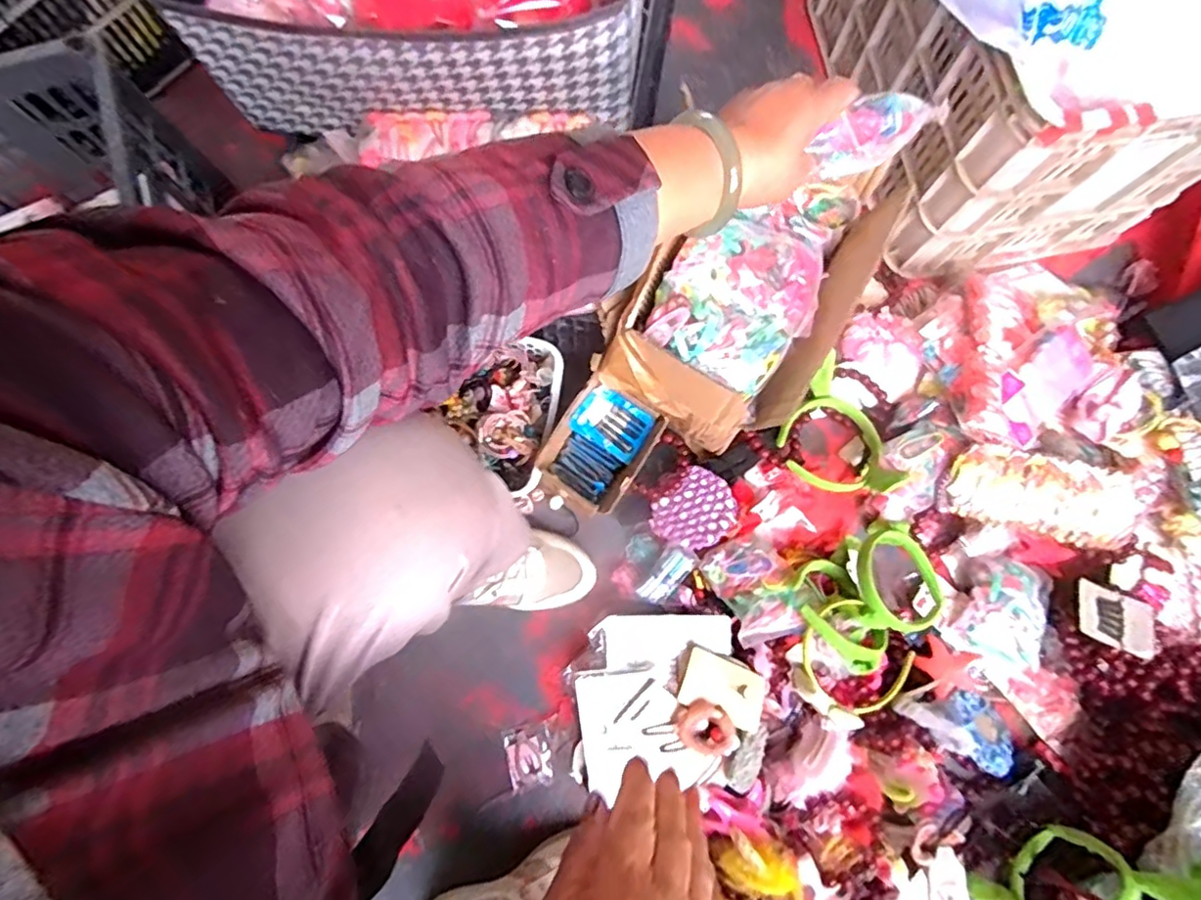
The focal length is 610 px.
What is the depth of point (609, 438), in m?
0.671
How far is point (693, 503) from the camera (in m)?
0.711
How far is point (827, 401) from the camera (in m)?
0.697
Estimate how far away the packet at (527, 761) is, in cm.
71.7
